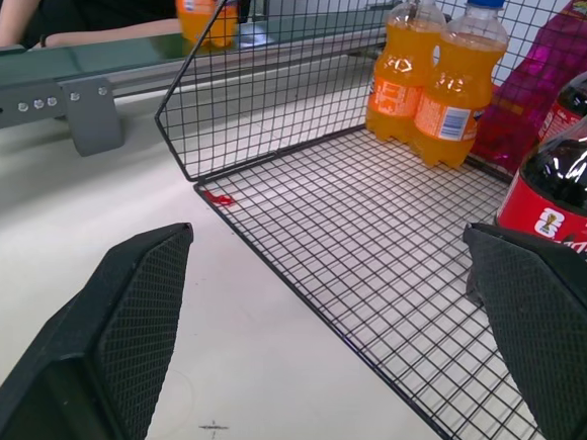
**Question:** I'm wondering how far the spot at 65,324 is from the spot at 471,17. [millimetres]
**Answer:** 381 millimetres

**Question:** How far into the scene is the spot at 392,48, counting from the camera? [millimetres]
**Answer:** 392 millimetres

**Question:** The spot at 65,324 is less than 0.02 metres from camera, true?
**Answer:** no

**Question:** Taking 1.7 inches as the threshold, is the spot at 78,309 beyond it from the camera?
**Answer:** yes

